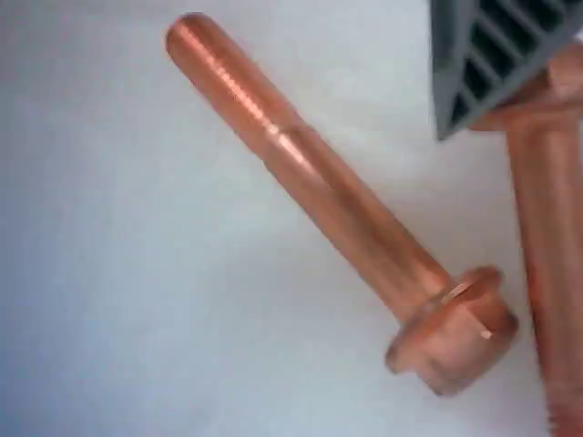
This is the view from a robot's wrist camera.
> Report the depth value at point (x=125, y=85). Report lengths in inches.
4.8in
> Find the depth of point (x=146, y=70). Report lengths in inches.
4.9in
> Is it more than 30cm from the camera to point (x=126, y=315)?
no
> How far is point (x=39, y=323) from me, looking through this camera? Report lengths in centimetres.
12.3cm
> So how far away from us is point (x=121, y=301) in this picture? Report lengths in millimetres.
129mm
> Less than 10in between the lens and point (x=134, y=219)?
yes
